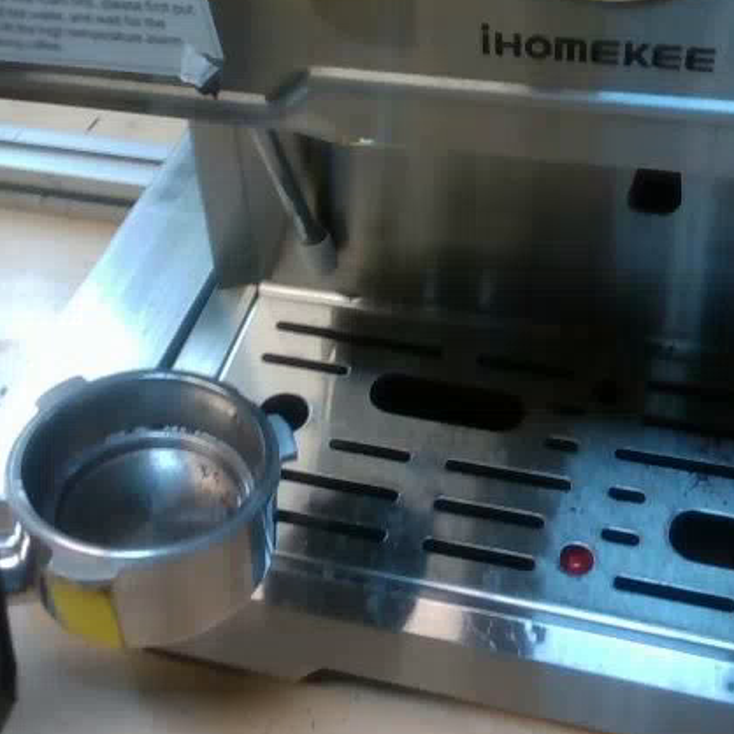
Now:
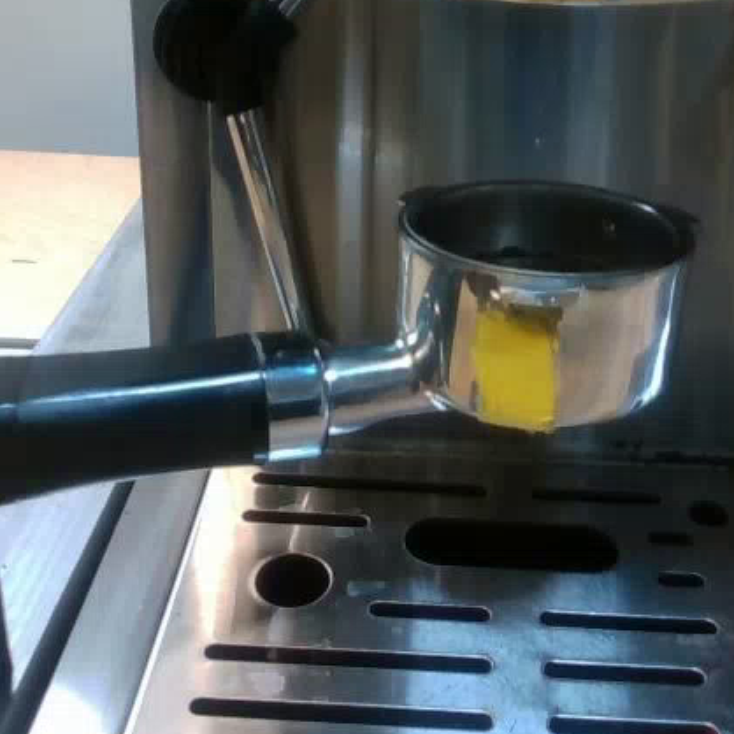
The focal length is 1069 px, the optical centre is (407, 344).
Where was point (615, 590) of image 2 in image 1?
[508, 448]
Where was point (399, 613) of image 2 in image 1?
[349, 449]
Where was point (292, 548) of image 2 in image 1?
[288, 388]
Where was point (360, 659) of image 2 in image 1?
[313, 479]
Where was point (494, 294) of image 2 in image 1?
moved
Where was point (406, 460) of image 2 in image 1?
[391, 320]
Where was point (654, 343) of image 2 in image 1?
moved
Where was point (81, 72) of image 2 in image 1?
out of view
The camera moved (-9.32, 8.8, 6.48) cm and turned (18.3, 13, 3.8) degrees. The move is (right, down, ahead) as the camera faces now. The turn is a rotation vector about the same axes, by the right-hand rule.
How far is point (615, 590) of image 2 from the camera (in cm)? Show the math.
Match in image 1: (508, 448)
Lens distortion: small
Without the rotation = (508, 448) rotated by (-18.3, -13, -3.8) degrees = (280, 820)
Parallax in x = 280 - 615 = -335 px
Pixels from centre = 280 - 407 = -127 px
Depth = (focal length * move right - pixels from centre * move ahead) / parallax = (1069 * (-9.32) - (-127) * 6.48) / (-335) = (-9963.08 - (-822.96)) / (-335) = -9140.12 / (-335) = 27.3 cm
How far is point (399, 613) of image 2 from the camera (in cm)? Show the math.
Match in image 1: (349, 449)
Lens distortion: small
Without the rotation = (349, 449) rotated by (-18.3, -13, -3.8) degrees = (100, 845)
Parallax in x = 100 - 399 = -299 px
Pixels from centre = 100 - 407 = -307 px
Depth = (focal length * move right - pixels from centre * move ahead) / parallax = (1069 * (-9.32) - (-307) * 6.48) / (-299) = (-9963.08 - (-1989.36)) / (-299) = -7973.72 / (-299) = 26.7 cm
